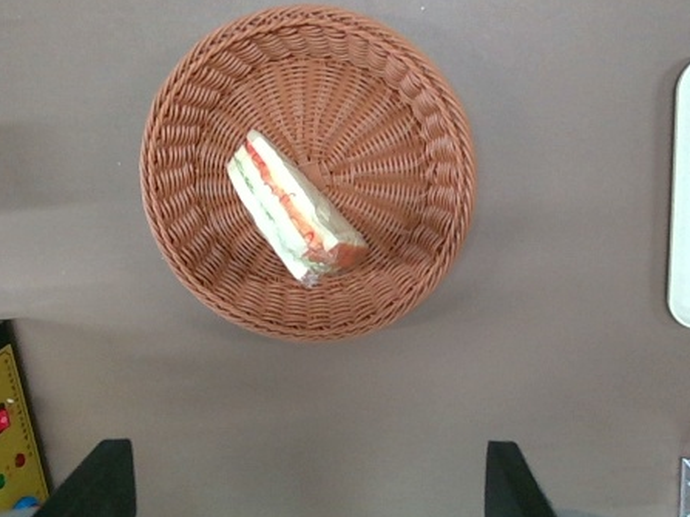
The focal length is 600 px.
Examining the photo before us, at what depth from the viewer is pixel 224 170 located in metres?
0.57

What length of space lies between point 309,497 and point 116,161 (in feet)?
1.35

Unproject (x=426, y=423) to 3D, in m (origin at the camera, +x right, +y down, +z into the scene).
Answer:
(0.087, 0.176, 0.636)

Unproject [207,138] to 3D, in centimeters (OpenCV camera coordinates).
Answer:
(-12.8, -11.3, 56.2)

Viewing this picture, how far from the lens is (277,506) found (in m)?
0.67

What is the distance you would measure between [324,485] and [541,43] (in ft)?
1.65

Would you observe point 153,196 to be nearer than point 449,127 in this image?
No

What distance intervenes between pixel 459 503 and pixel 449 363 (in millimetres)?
170

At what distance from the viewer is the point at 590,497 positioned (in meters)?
0.65

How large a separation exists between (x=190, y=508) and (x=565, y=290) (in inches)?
18.65

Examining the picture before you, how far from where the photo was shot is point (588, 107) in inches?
21.53

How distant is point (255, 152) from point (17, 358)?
1.148ft

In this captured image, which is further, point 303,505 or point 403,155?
point 303,505

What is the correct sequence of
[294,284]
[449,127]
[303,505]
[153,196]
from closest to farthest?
[449,127] → [153,196] → [294,284] → [303,505]

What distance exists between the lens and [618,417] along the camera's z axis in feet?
2.05

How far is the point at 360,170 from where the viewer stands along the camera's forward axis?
1.847 ft

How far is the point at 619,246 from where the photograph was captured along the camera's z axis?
0.58 metres

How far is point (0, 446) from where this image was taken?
588mm

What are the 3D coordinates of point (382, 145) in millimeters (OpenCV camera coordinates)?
(35, -105, 555)

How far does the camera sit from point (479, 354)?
61.3 centimetres

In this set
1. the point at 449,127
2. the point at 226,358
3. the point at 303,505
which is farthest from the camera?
the point at 303,505

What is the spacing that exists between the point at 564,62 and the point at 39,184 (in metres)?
0.51
